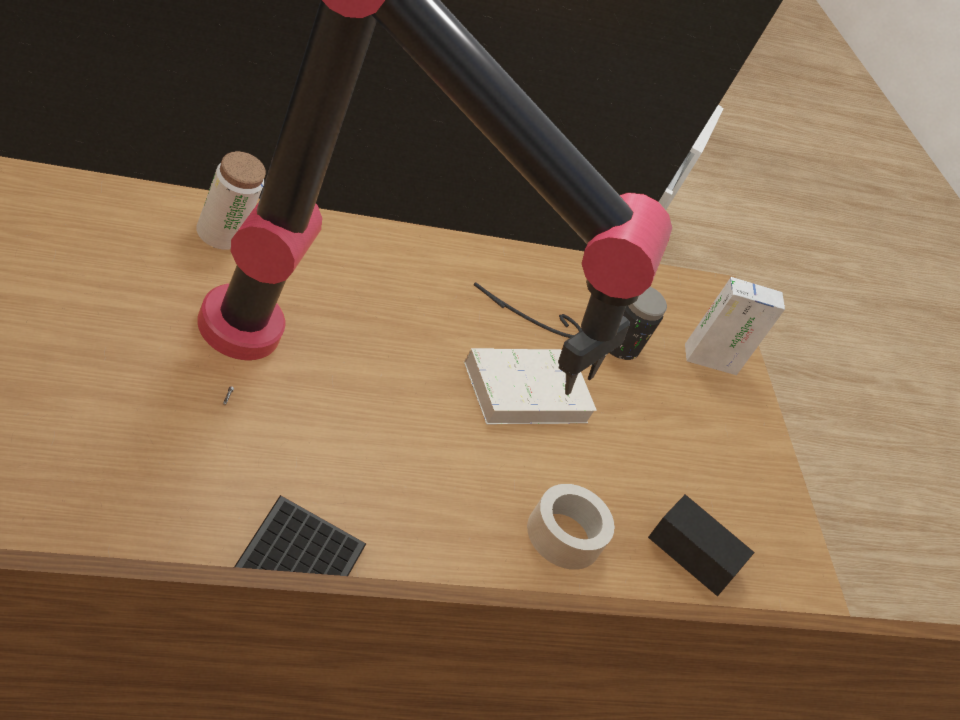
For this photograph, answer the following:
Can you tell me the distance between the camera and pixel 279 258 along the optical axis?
224.3 cm

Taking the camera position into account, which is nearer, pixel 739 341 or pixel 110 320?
pixel 110 320

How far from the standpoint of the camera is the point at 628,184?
3.199m

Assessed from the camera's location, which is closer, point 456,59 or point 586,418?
point 456,59

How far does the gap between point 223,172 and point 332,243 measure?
25.1 centimetres

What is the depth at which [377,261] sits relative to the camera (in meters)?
2.617

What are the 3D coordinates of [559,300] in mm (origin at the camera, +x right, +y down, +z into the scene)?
(126, -94, 2714)

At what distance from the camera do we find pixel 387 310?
8.382ft

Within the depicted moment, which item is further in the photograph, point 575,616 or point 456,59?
point 456,59

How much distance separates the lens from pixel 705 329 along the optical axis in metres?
2.690

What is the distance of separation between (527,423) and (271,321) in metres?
0.405

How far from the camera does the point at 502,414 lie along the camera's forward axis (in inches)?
97.30

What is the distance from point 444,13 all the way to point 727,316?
0.857 metres

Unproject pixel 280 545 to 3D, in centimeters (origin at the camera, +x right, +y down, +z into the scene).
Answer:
(-25.4, 23.6, 217.8)

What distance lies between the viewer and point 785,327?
4.369m

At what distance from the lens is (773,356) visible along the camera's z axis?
4.274 metres

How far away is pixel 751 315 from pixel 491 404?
1.526 feet
